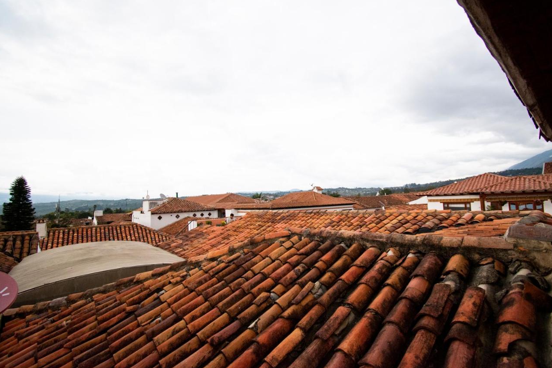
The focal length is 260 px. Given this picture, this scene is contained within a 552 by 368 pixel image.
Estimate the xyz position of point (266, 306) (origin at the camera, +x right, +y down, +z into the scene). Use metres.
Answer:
(-0.10, 1.31, 2.74)

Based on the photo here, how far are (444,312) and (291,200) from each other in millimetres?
26371

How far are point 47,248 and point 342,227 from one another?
60.2 ft

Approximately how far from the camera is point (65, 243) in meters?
17.3

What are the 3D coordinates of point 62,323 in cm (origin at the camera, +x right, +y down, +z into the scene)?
(-313, 204, 376)

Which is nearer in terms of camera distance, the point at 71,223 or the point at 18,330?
the point at 18,330

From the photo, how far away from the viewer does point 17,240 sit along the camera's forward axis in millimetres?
15508

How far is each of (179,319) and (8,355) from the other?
99.2 inches

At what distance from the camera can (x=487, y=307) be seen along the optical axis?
1718 millimetres

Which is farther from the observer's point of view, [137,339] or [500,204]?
[500,204]

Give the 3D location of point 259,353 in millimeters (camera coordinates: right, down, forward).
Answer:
(-134, 1385, 2087)

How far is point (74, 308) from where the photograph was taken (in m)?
4.17

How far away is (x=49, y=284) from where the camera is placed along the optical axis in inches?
216

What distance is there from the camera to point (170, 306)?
3.34m

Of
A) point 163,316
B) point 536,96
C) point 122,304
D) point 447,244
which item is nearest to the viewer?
point 536,96

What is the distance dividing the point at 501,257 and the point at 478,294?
0.59 meters

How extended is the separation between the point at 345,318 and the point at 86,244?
9.79 m

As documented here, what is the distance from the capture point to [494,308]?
1716mm

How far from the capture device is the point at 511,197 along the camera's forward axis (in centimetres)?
1461

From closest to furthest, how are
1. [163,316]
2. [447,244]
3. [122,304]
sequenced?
[447,244], [163,316], [122,304]

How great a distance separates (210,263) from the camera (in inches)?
167

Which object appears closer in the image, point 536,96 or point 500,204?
point 536,96

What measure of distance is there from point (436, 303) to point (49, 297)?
7154 millimetres
